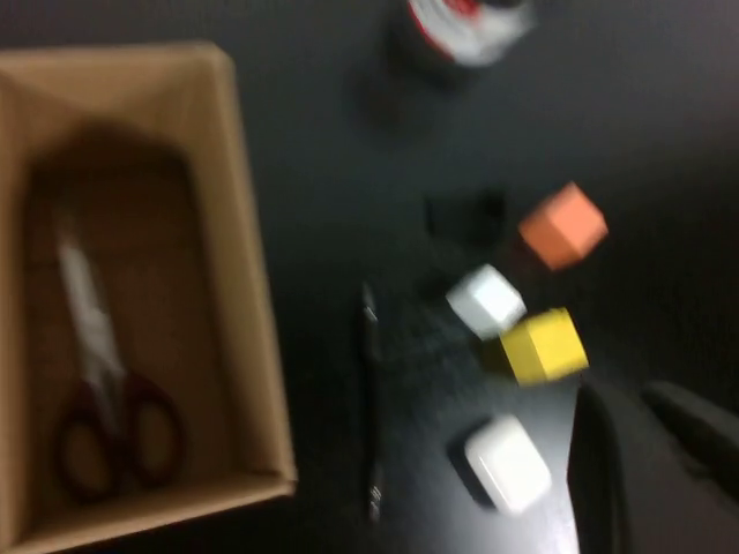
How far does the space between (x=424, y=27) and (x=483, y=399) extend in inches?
10.44

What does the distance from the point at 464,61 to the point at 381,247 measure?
15.8 centimetres

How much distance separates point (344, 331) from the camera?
0.457 meters

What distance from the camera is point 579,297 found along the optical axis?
0.515 meters

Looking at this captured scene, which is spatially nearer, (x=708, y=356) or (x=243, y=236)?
(x=243, y=236)

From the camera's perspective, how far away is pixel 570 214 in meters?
0.493

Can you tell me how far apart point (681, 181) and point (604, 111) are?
0.280 feet

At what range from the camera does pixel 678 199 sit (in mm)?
569

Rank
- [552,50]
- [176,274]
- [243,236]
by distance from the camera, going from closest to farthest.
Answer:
[243,236], [176,274], [552,50]

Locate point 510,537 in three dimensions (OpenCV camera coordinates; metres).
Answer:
(0.093, 0.156, 0.451)

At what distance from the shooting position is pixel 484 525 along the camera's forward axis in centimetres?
44.7

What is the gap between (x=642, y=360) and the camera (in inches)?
20.38

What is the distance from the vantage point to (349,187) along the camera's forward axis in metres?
0.482

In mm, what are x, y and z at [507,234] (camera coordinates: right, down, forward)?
(103, -42, 510)

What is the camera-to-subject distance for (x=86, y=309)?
40.5cm

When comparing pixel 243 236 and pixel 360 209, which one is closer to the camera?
pixel 243 236

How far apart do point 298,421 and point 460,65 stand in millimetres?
287
